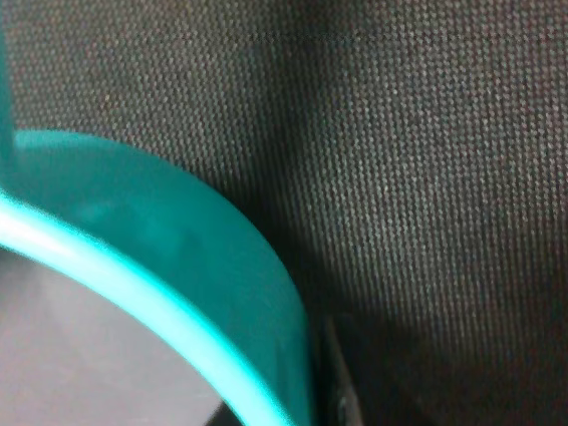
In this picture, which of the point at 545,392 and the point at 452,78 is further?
the point at 545,392

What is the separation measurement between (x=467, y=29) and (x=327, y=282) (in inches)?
2.86

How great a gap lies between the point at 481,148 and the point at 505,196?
1.4 cm

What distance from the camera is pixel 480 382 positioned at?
17.0cm

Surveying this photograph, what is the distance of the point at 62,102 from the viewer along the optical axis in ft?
0.519

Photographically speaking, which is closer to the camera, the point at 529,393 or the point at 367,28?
the point at 367,28

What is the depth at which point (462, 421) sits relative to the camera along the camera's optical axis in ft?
0.571

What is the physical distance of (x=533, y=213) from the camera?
0.155 metres

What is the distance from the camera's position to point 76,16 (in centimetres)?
15.2

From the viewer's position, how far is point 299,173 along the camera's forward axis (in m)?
0.157

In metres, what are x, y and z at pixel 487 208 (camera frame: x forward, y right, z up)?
(0.155, 0.052, 0.001)

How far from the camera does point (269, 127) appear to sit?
15.5 cm

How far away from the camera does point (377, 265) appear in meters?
0.163

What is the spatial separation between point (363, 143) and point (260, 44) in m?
0.035

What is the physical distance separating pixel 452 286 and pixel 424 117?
0.046 meters

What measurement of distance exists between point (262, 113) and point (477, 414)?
103 millimetres

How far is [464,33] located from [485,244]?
2.09 inches

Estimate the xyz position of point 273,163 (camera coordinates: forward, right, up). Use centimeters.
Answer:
(15.7, -0.3, 1.3)

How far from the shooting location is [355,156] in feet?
0.508

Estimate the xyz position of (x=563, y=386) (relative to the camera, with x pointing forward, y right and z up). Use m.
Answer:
(0.168, 0.076, -0.047)
